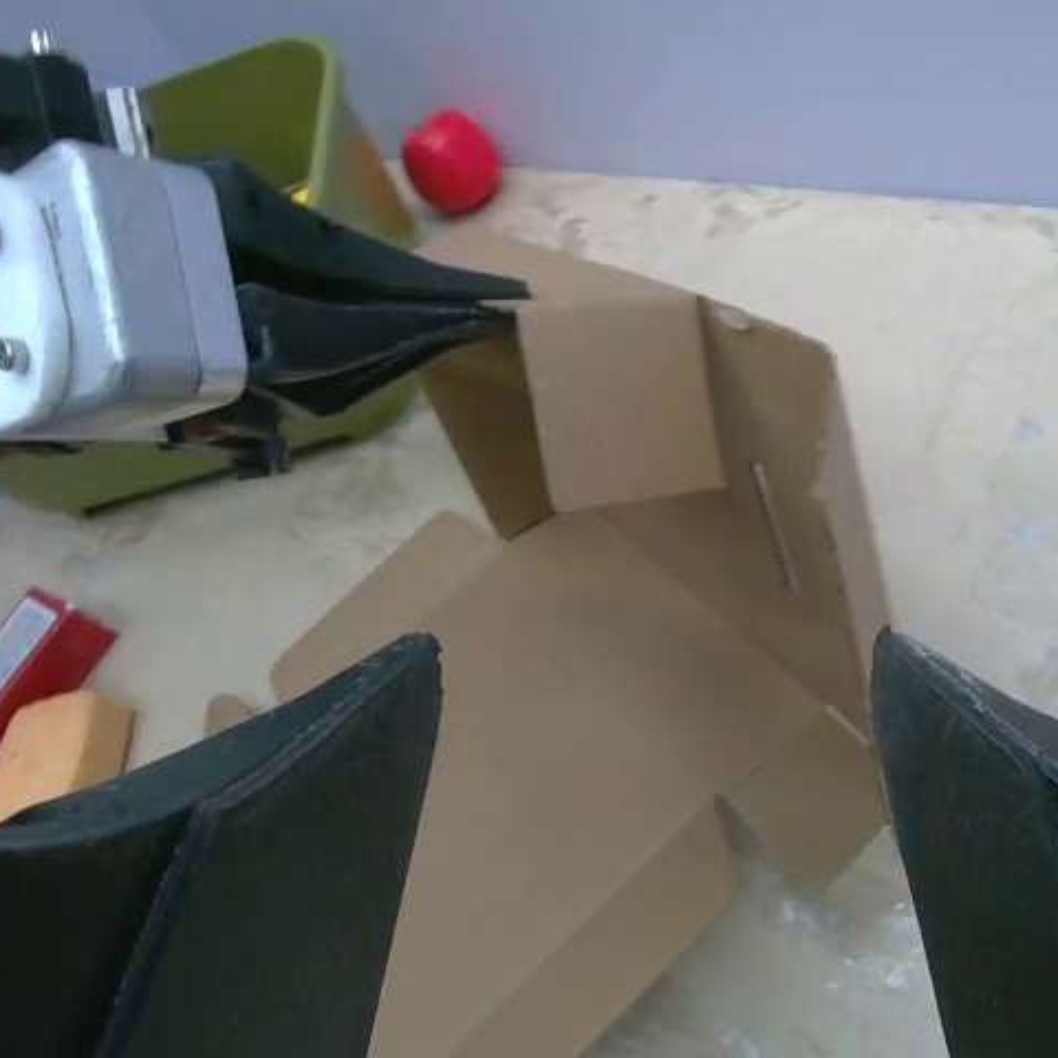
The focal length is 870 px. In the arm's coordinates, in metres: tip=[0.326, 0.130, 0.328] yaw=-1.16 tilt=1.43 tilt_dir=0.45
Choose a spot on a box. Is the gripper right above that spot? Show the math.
Box: at (655, 627)
Spot straight below the gripper: (834, 917)
Gap right in the picture ≈ -0.076 m
Gap up in the picture ≈ 0.141 m
Picture right, in the arm's axes = (cos(yaw), sin(yaw)) = (cos(-1.16), sin(-1.16)) = (0.399, -0.917)
Picture up, in the arm's axes = (-sin(yaw), cos(yaw)) = (0.917, 0.399)
Move = gap right × picture right + gap up × picture up = -0.076 × (0.399, -0.917) + 0.141 × (0.917, 0.399) = (0.099, 0.126) m
Goal = tip + move = (0.326, 0.130) + (0.099, 0.126) = (0.425, 0.256) m
Distance to move = √(0.099² + 0.126²) = 0.160 m
Lined up (within 0.02 m)? 0.160 ≥ 0.02, so no
